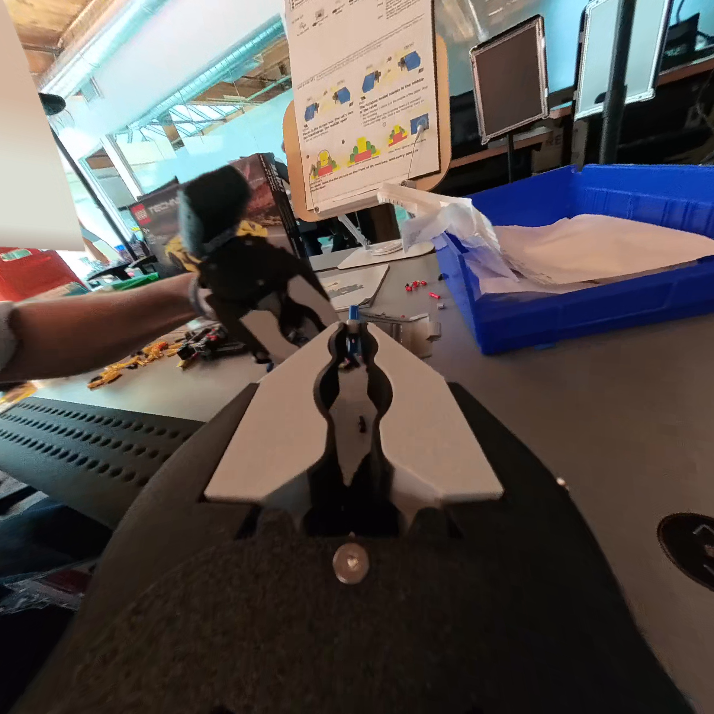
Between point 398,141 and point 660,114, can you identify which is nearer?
point 398,141

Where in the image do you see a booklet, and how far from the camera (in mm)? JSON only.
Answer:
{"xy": [355, 286], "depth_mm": 565}

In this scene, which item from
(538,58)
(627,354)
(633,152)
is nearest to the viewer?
(627,354)

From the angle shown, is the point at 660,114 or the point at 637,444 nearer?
the point at 637,444

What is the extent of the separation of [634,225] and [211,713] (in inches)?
17.25

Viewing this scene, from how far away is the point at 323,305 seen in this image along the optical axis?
0.917 feet

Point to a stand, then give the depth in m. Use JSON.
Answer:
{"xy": [366, 96], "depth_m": 0.544}

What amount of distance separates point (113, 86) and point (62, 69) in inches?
20.58

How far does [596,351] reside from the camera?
0.830 ft

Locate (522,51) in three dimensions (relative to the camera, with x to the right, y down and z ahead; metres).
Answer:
(0.621, -1.149, 1.125)

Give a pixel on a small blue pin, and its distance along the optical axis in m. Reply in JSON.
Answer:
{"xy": [353, 323], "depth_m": 0.143}

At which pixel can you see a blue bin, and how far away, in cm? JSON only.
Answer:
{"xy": [579, 309], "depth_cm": 23.9}

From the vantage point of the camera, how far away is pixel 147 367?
524 millimetres

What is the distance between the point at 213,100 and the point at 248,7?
60.71 inches

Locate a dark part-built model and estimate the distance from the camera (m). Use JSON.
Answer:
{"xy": [205, 346], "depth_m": 0.458}

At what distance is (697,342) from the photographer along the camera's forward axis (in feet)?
0.757

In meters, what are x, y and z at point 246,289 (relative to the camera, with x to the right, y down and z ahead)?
(-0.097, -0.059, 0.262)

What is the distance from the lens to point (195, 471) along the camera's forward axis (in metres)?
0.069

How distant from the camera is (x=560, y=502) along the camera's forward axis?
62 mm

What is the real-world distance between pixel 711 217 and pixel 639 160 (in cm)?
226.1

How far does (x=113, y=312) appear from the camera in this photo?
1.076ft

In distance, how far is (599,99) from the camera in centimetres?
53.3
